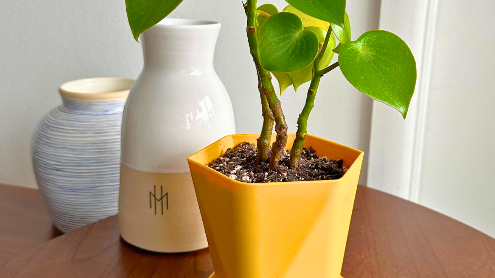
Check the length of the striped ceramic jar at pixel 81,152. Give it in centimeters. 16.7 centimeters
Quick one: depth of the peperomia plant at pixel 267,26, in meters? 0.439 meters
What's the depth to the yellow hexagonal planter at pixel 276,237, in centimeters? 47.4 centimeters
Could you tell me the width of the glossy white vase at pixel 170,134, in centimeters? 9.1 centimeters
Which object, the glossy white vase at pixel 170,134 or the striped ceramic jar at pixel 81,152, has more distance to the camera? the striped ceramic jar
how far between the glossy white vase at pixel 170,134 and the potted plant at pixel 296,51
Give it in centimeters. 19.2 centimeters
